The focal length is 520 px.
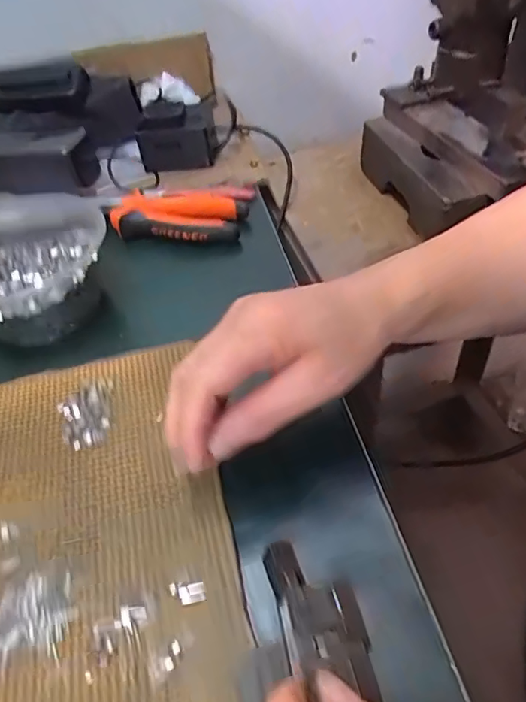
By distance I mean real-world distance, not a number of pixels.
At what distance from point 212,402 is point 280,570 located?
0.286ft

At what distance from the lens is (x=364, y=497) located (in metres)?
0.297

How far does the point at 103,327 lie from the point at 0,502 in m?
0.204

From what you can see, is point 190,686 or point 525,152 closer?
point 190,686

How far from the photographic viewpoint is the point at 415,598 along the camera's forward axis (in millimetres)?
247

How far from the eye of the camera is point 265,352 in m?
0.238

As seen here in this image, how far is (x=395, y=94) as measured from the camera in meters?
0.497

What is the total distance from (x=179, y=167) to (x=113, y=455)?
365 millimetres

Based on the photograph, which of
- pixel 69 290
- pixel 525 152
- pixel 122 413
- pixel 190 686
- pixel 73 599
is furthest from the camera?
pixel 525 152

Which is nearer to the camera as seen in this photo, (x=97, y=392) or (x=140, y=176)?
(x=97, y=392)

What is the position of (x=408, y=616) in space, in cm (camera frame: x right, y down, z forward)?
(6.8, 12.5, 24.3)

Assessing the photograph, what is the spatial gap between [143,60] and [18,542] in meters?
0.579

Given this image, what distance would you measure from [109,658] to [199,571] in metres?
0.052

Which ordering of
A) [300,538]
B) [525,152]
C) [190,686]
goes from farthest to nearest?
[525,152] > [300,538] > [190,686]

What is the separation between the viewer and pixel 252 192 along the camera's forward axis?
1.679 ft

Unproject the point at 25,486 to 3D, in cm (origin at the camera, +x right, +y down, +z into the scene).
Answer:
(-13.6, 7.8, 29.7)

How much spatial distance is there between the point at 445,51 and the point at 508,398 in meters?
0.895

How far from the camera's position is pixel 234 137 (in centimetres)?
57.1

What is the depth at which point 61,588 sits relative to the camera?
0.255 metres

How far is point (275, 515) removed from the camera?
0.297 meters

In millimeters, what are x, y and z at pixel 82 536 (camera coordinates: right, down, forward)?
(-96, 99, 276)

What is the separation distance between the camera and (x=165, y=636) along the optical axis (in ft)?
0.771

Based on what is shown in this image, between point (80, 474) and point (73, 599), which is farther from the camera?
point (80, 474)
